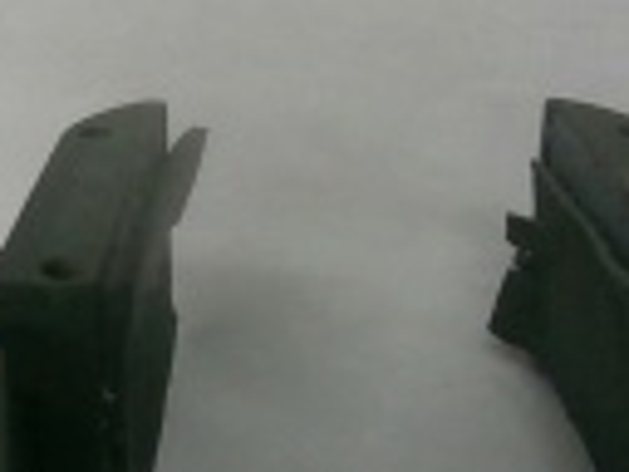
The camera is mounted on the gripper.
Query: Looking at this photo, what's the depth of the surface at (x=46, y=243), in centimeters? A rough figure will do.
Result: Estimated at 7 cm.
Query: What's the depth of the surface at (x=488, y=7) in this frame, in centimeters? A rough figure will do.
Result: It's about 13 cm away.
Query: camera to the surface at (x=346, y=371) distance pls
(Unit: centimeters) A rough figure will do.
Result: 11 cm, roughly.
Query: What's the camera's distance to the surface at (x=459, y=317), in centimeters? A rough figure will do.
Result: Looks like 11 cm.
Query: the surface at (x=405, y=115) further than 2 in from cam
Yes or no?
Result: yes
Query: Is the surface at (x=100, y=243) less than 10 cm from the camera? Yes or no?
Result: yes
